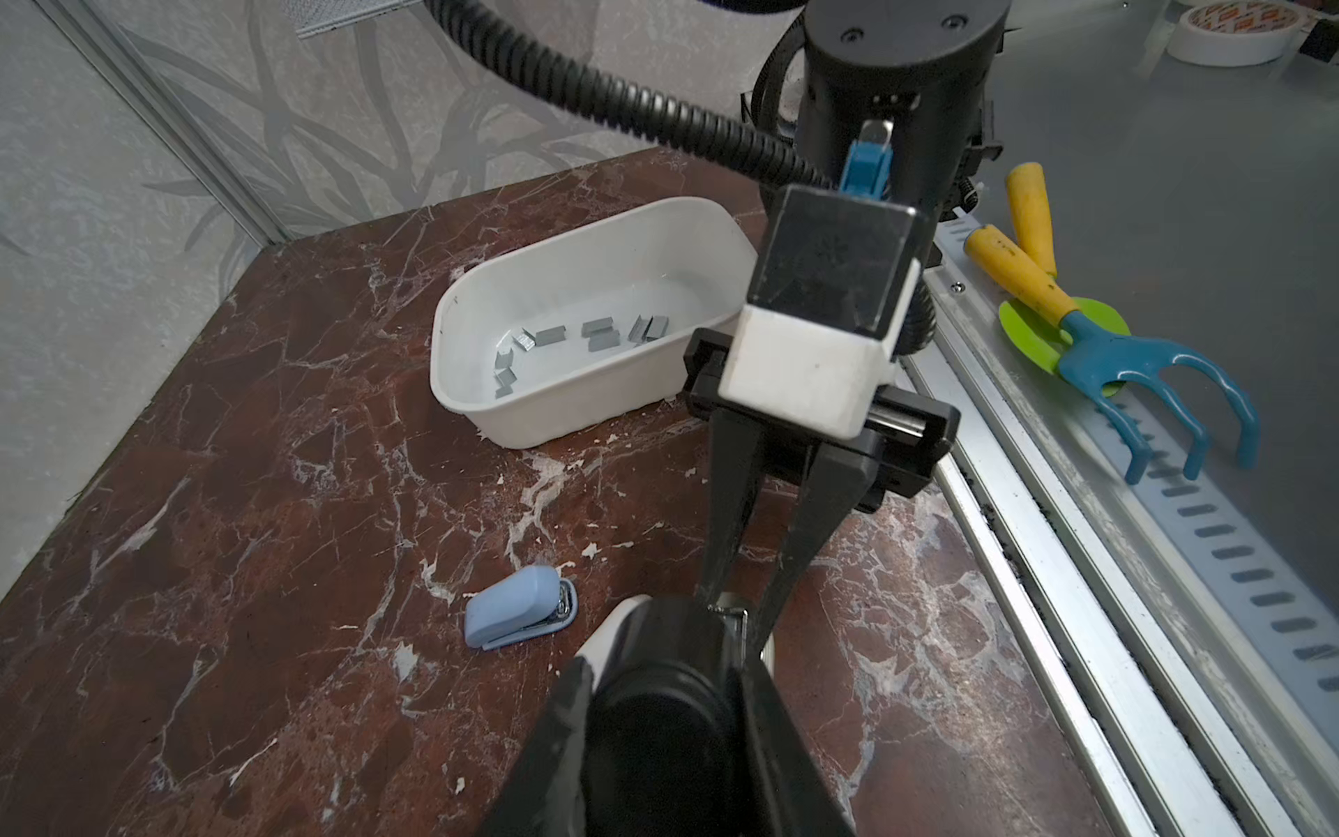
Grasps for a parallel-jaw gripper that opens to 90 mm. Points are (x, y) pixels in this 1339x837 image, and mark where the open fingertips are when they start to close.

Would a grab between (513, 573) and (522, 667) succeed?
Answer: Yes

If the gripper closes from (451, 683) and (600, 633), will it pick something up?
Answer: No

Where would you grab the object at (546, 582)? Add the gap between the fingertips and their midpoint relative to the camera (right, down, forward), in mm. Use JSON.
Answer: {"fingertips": [[455, 623], [594, 580]], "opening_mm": 87, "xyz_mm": [-86, 104, 281]}

